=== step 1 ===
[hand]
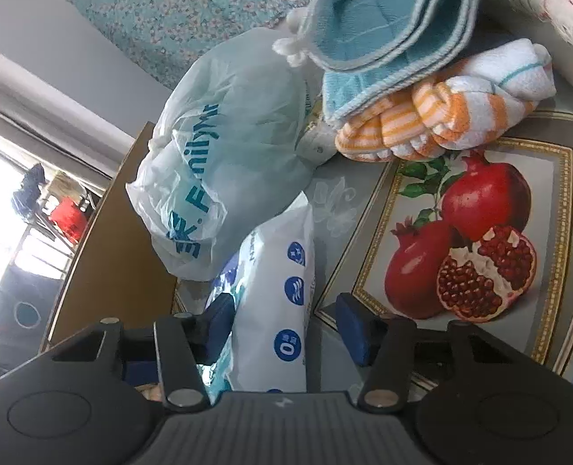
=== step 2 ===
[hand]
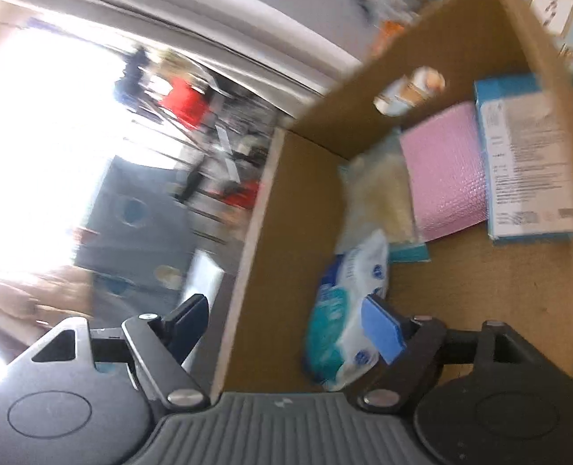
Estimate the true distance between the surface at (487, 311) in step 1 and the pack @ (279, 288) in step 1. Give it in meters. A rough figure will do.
0.08 m
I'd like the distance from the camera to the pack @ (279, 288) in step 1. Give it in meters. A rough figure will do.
0.13 m
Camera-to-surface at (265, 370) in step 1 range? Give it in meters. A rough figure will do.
0.12 m
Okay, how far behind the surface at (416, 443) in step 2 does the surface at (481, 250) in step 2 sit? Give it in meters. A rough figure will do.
0.17 m
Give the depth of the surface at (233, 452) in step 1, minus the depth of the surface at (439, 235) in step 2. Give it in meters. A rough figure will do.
-0.20 m
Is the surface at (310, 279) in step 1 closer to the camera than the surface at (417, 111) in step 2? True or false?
true
